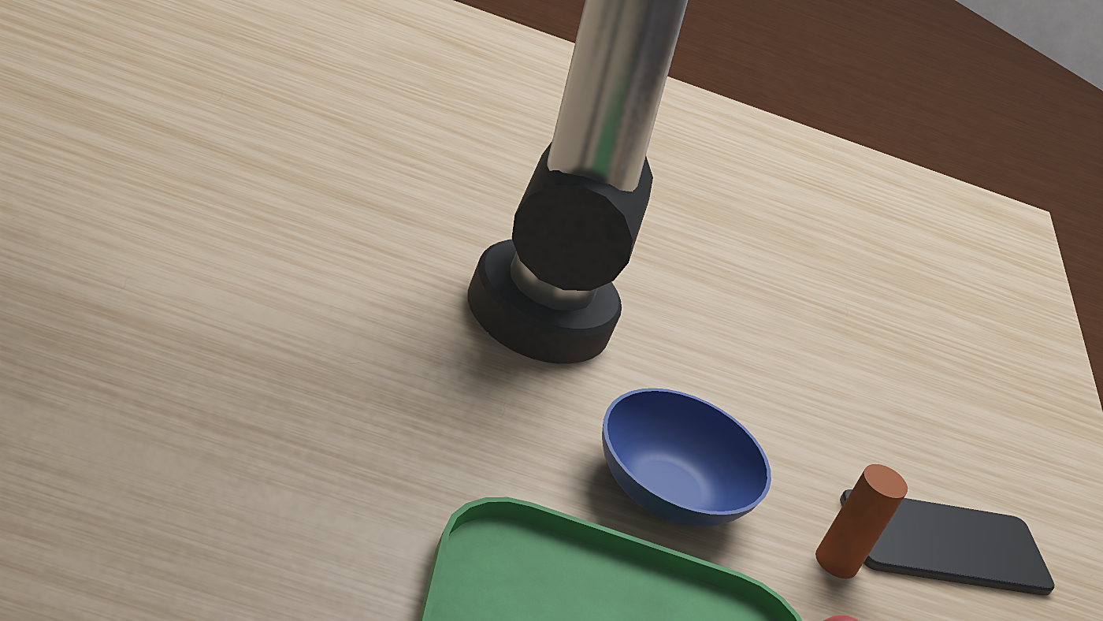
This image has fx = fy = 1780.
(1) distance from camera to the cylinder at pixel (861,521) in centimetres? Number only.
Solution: 122
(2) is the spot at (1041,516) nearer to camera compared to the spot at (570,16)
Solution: yes
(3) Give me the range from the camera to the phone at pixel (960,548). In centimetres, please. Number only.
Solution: 131
